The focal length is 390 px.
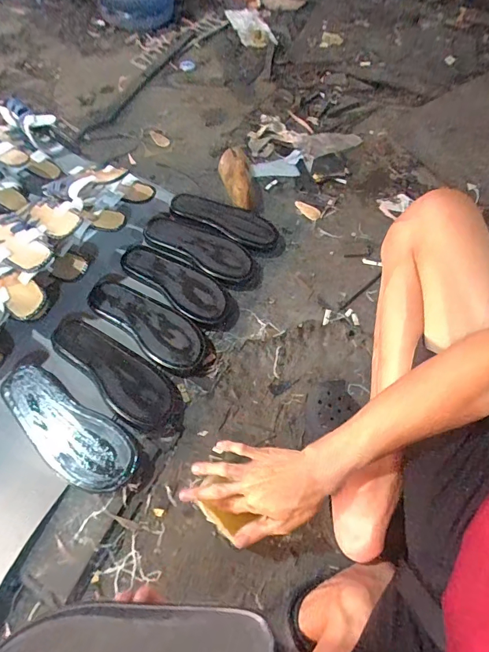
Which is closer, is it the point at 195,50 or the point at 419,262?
the point at 419,262

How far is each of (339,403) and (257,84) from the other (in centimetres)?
107.9

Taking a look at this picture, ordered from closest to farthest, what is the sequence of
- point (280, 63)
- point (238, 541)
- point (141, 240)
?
point (238, 541) < point (141, 240) < point (280, 63)

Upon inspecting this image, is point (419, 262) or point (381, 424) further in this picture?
point (419, 262)

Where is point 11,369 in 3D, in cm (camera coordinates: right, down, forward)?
(-39.0, 7.3, 64.9)

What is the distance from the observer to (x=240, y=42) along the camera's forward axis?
1.411 metres

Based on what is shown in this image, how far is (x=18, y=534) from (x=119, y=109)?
1.046m

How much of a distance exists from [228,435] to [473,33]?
5.164 ft

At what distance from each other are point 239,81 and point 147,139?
42.7 cm

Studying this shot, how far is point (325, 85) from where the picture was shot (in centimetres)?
124.8

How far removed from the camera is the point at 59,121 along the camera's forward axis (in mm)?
1079

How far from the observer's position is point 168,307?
74.1cm

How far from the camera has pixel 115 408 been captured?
613mm

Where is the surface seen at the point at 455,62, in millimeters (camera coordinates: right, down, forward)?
(673, -842, 1234)

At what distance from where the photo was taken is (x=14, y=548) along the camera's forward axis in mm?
528

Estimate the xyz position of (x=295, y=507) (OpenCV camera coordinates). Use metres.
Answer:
(0.062, 0.223, 0.475)

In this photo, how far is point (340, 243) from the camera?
888 millimetres

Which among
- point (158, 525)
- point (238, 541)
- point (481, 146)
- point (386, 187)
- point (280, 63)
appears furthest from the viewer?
point (280, 63)

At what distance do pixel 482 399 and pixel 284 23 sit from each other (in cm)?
159.8

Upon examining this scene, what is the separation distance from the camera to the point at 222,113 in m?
1.157

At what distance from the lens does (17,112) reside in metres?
0.921

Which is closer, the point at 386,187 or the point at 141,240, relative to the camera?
the point at 141,240

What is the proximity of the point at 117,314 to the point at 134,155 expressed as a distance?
0.519 meters
